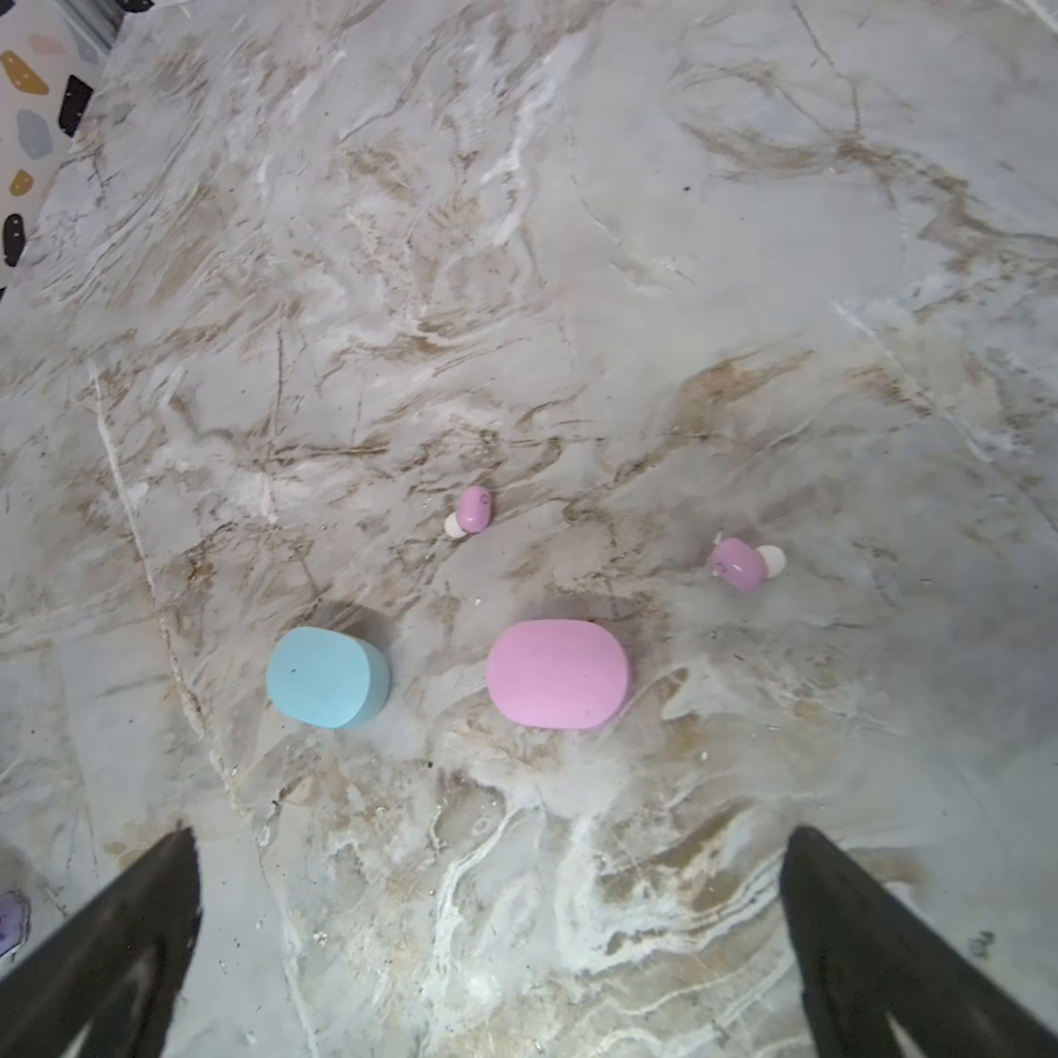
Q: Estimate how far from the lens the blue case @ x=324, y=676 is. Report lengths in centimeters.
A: The z-distance from the camera to the blue case @ x=324, y=676 is 27.6 cm.
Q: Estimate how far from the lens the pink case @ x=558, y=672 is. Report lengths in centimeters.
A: The z-distance from the camera to the pink case @ x=558, y=672 is 23.7 cm.
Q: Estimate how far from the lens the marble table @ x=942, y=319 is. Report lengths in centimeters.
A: The z-distance from the camera to the marble table @ x=942, y=319 is 24.7 cm.
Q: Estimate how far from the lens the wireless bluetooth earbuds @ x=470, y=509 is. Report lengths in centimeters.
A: The z-distance from the camera to the wireless bluetooth earbuds @ x=470, y=509 is 28.7 cm.
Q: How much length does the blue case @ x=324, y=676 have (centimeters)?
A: The real-world length of the blue case @ x=324, y=676 comes to approximately 6.0 cm.
